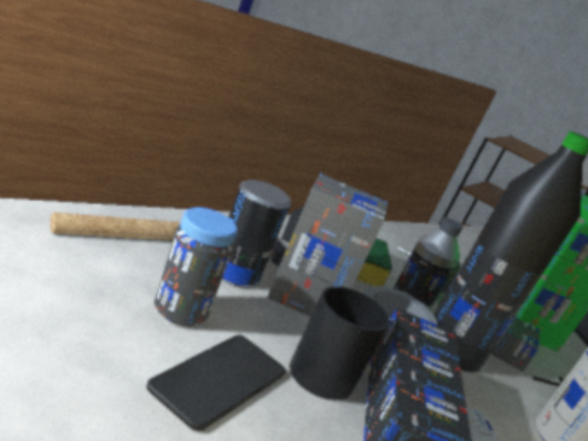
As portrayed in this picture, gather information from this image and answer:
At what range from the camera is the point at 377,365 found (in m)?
0.66

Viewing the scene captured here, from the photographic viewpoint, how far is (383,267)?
88.4cm

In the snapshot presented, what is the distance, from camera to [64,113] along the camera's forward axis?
965mm

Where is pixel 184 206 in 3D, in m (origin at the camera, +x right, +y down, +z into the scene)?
(-0.216, -0.026, 1.186)

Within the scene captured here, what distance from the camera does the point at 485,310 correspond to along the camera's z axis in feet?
2.42

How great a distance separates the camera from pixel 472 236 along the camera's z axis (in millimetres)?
1288

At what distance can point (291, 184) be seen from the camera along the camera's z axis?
1.31m

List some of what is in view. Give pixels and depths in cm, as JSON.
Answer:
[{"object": "bottle", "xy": [514, 251], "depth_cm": 70.7}, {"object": "jar", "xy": [196, 267], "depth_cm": 60.4}, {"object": "box", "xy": [415, 414], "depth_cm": 52.1}, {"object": "phone", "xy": [215, 381], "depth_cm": 56.7}]

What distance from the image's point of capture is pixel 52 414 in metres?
0.47

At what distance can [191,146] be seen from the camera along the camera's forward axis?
112.4cm

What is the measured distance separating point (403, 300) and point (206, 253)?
0.31 meters

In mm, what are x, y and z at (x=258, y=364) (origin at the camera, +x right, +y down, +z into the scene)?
(-37, 148, 615)
